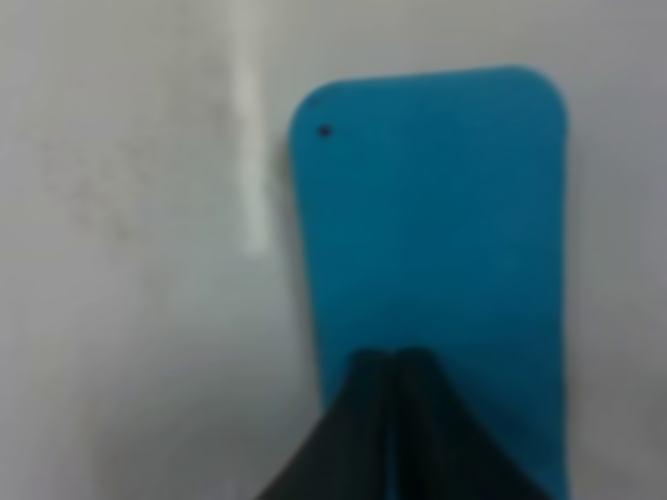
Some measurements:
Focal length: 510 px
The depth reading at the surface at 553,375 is 0.114m.
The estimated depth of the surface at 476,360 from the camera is 0.113m.
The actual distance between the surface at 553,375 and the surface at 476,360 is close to 0.017m.
